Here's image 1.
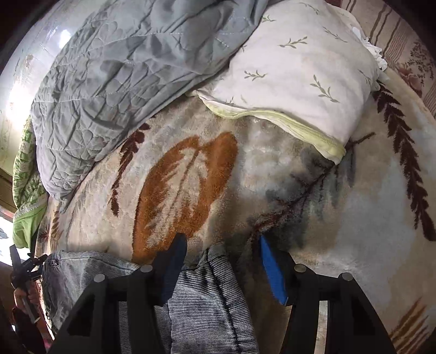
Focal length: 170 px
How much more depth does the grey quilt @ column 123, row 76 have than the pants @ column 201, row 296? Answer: 1.5 inches
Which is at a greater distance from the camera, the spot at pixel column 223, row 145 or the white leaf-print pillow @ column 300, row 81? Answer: the spot at pixel column 223, row 145
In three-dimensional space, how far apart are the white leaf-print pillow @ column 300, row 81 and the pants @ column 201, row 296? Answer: 6.8 inches
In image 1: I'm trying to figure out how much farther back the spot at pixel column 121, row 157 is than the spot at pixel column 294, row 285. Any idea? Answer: 6.5 inches
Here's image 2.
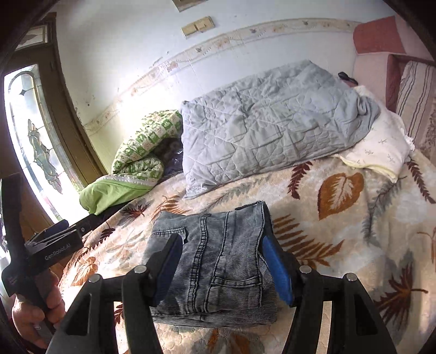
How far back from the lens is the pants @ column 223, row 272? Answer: 8.3 inches
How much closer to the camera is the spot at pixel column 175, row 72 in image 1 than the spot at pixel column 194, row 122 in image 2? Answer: 15.4 inches
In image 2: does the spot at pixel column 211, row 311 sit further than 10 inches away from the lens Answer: no
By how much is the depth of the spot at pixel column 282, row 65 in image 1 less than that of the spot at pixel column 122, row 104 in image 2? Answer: 28.9 inches
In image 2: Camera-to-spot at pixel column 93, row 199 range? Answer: 22.1 inches
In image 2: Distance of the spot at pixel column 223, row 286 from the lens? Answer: 7.5 inches
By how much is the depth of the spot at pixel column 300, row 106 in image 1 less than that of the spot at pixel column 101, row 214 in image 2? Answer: 18.5 inches
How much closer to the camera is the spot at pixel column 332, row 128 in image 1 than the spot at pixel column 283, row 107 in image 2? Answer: 11.8 inches
